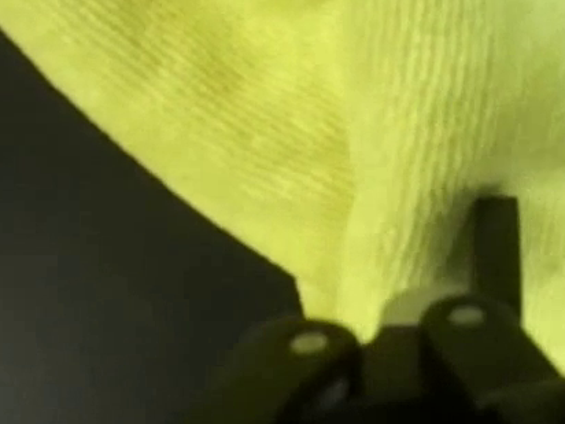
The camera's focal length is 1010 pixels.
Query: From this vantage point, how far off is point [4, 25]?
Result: 18.7 cm
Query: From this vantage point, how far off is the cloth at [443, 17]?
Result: 14.9 cm
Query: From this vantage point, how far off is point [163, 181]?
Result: 19.4 cm
